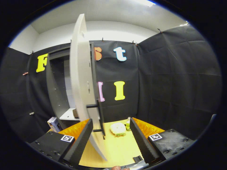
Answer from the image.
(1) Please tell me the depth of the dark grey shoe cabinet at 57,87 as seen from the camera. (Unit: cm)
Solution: 53.3
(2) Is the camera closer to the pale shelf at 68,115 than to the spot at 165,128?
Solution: Yes
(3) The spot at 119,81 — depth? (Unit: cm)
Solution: 99.6
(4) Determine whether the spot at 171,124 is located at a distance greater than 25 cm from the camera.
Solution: Yes
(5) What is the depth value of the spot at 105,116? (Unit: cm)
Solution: 98.0
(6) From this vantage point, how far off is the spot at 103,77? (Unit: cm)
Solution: 94.2
